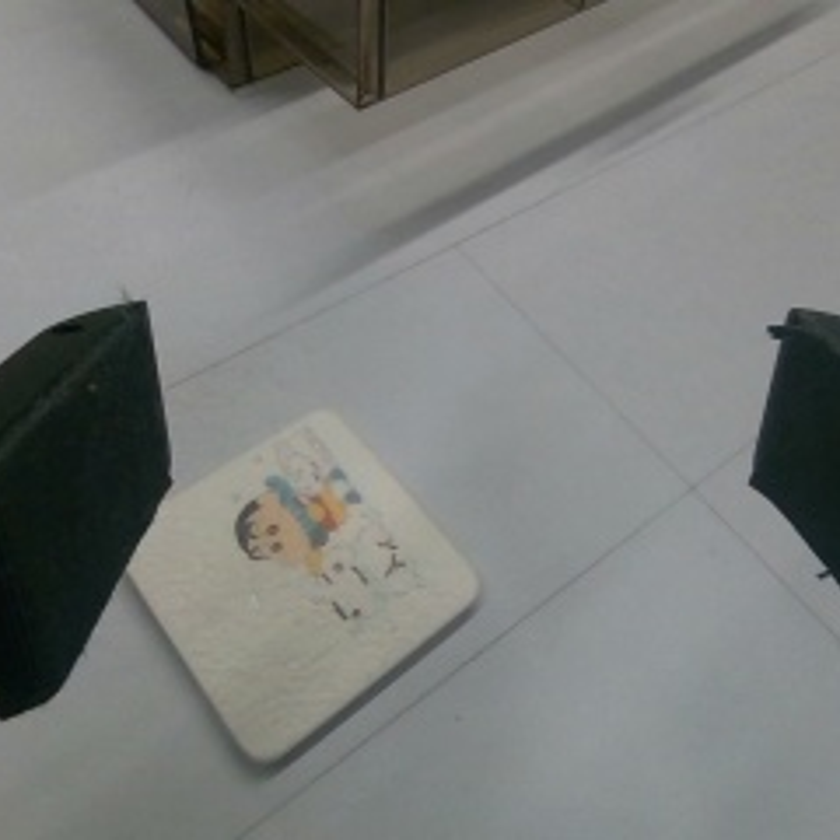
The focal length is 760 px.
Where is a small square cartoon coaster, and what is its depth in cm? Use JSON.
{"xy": [306, 582], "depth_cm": 15.6}
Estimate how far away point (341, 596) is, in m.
0.155
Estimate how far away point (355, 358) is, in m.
0.190
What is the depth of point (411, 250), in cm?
21.0
